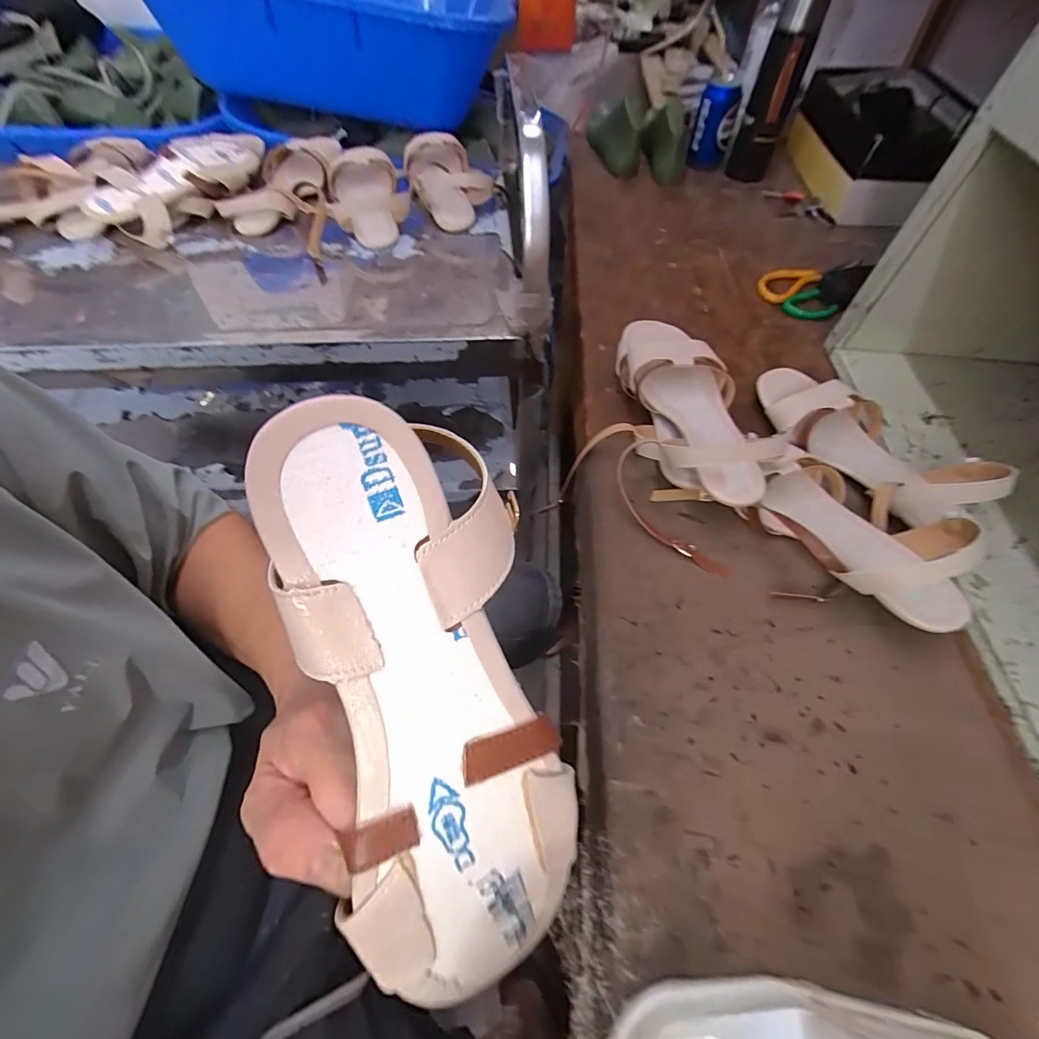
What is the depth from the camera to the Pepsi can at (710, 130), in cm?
81.4
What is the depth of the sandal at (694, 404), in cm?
45.5
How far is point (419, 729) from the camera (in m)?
0.143
